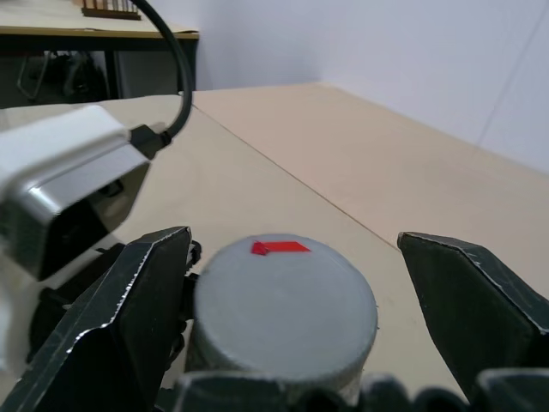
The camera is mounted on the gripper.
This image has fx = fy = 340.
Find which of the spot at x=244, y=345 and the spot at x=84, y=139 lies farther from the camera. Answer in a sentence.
Given the spot at x=244, y=345 and the spot at x=84, y=139, the farther one from the lens is the spot at x=84, y=139.
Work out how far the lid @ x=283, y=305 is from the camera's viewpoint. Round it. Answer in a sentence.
The camera sees the lid @ x=283, y=305 at a depth of 0.08 metres.
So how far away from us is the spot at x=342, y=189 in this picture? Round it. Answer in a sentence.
The distance between the lens and the spot at x=342, y=189 is 0.41 metres.
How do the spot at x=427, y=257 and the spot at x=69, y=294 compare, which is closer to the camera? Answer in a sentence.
Comparing the spot at x=427, y=257 and the spot at x=69, y=294, the smaller distance from the camera belongs to the spot at x=427, y=257.
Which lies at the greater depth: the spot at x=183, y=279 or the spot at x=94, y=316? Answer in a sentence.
Of the spot at x=183, y=279 and the spot at x=94, y=316, the more distant from the viewpoint is the spot at x=183, y=279.
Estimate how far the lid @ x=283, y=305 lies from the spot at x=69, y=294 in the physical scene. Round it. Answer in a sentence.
The 3D distance between the spot at x=69, y=294 and the lid @ x=283, y=305 comes to 0.09 metres.
